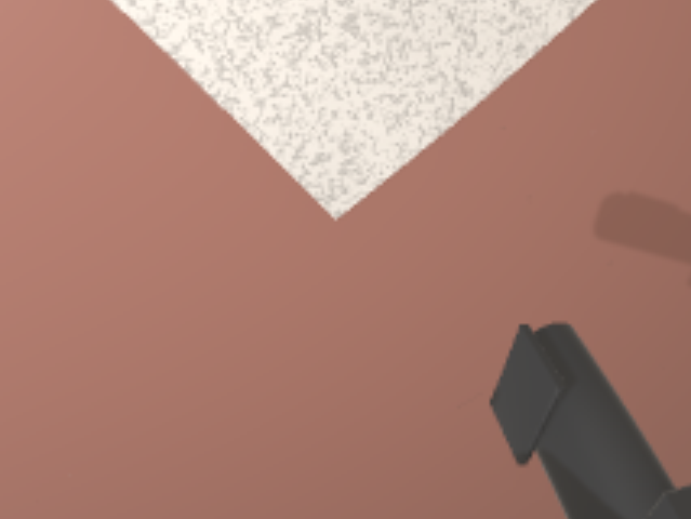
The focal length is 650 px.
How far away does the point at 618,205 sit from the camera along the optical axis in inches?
13.37

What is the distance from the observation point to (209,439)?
38.1cm

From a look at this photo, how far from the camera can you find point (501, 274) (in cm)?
34.8

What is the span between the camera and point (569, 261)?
354 millimetres

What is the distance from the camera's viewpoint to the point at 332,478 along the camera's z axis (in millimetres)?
424

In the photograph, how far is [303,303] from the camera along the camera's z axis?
33.2 centimetres

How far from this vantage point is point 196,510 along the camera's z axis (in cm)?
42.4

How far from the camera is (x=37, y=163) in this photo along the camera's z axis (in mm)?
261

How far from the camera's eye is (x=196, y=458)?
0.390m
